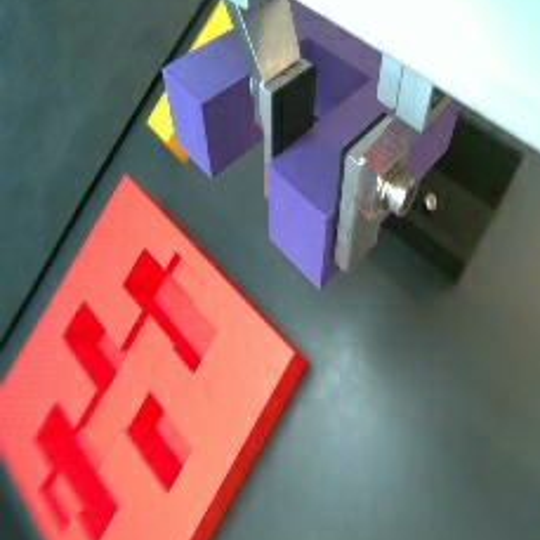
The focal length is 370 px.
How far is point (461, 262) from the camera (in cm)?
28.2
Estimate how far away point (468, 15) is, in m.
0.06
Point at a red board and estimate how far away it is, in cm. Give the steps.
Location: (147, 390)
Edges: (28, 339), (248, 468)
Apparent size = √((248 − 28)² + (468 − 339)²) = 255 px
True size ≈ 24.4 cm
Depth = focal length × true size / apparent size = 370 × 24.4 / 255 = 35.4 cm
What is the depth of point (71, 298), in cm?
36.3
